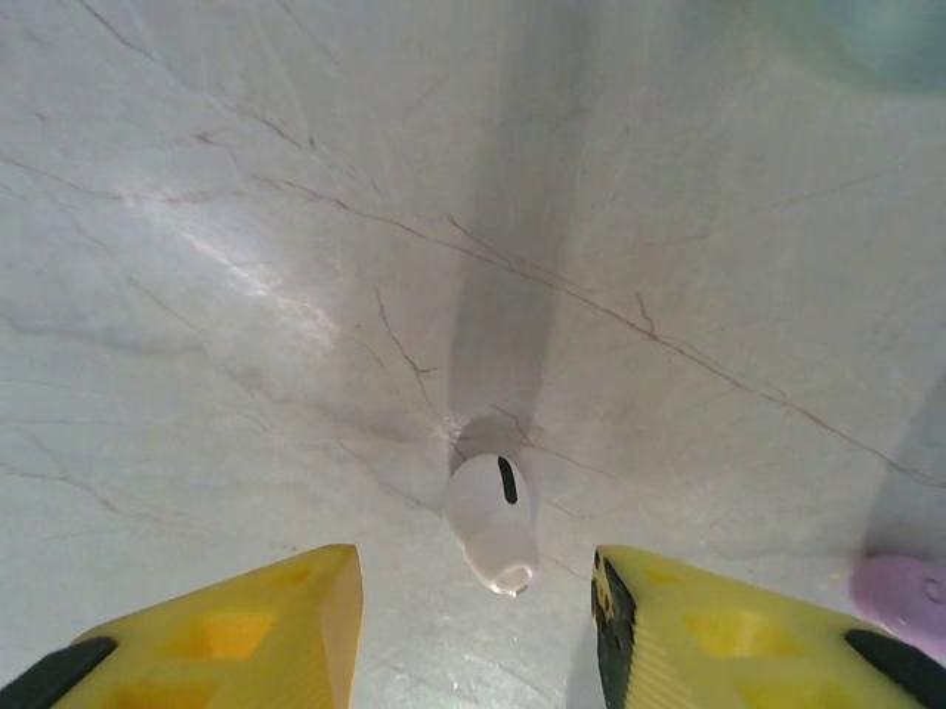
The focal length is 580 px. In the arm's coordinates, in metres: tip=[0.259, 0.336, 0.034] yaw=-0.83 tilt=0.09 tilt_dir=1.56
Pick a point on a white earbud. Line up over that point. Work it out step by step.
White earbud: at (488, 505)
Going straight down, the gripper lands at: (476, 565)
Gap right in the picture ≈ 0.002 m
Gap up in the picture ≈ 0.006 m
Picture right, in the arm's axes = (cos(yaw), sin(yaw)) = (cos(-0.83), sin(-0.83)) = (0.675, -0.738)
Picture up, in the arm's axes = (-sin(yaw), cos(yaw)) = (0.738, 0.675)
Move = gap right * picture right + gap up * picture up = 0.002 * (0.675, -0.738) + 0.006 * (0.738, 0.675) = (0.006, 0.003) m
New position = tip + move = (0.259, 0.336) + (0.006, 0.003) = (0.265, 0.339) m
Distance to move = sqrt(0.006^2 + 0.003^2) = 0.007 m
Lined up to begin with (within 0.02 m)? 0.007 < 0.02, so yes
